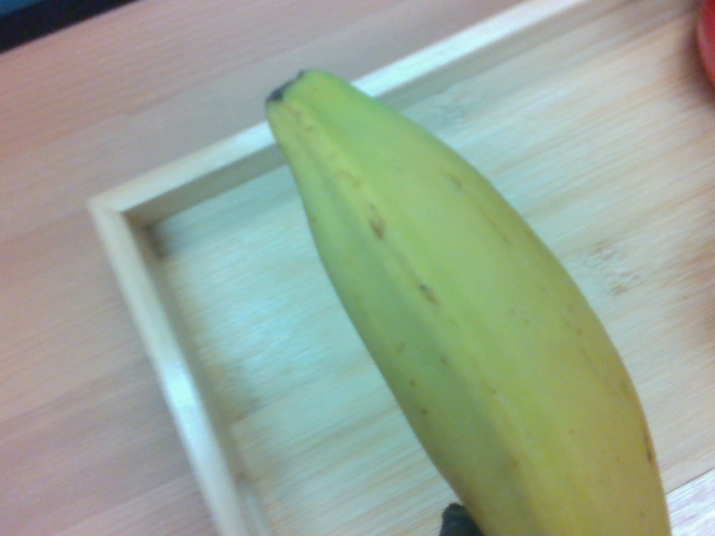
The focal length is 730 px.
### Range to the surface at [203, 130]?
27.1 centimetres.

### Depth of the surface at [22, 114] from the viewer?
27.2 centimetres.

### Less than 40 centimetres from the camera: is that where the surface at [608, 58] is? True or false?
True.

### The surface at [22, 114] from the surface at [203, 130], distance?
6.7 centimetres.

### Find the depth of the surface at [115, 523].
24.7 centimetres.

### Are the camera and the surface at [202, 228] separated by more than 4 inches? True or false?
True.

